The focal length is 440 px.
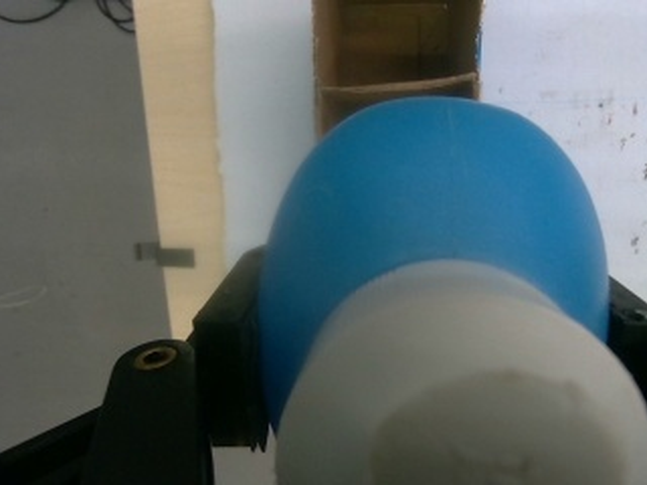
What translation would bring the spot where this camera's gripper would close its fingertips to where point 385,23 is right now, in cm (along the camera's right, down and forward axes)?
(3.8, -21.3, 29.3)

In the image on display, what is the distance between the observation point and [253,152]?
462mm

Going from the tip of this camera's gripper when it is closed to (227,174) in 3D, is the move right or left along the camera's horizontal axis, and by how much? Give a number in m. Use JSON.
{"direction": "left", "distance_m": 0.119}

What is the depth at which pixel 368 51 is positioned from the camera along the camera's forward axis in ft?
1.353

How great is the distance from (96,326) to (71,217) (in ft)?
1.018

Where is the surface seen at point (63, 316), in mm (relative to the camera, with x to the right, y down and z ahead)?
(-725, 208, 1300)

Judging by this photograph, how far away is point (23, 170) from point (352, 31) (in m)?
1.161

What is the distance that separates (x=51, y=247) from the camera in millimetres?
1264

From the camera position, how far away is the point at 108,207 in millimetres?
1216

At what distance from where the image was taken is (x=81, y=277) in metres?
1.267

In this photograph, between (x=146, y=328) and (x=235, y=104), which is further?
(x=146, y=328)

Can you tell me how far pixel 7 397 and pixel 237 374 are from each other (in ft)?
5.386

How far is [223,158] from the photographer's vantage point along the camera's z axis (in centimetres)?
46.9

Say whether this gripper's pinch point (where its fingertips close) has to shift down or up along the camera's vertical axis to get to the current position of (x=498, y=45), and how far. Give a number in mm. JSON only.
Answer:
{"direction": "up", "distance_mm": 192}

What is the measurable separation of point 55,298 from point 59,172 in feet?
1.151

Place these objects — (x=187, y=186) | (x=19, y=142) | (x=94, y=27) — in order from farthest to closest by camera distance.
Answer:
1. (x=19, y=142)
2. (x=94, y=27)
3. (x=187, y=186)

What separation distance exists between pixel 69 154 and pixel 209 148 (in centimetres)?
91.4

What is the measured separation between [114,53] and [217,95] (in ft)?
2.806

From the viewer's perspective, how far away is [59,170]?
1218mm

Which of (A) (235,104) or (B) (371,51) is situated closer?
(B) (371,51)

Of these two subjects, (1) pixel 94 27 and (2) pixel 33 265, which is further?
(2) pixel 33 265

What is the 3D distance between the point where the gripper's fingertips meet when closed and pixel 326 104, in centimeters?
18.5

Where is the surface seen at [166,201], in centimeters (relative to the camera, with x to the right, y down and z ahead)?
(-17.1, -4.6, 50.1)

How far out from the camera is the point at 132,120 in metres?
1.161

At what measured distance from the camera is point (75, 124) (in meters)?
1.188

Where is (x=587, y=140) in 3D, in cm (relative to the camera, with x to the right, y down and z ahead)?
(25.2, -9.8, 39.5)

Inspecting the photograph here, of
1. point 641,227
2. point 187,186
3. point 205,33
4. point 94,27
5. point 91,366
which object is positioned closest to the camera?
point 641,227
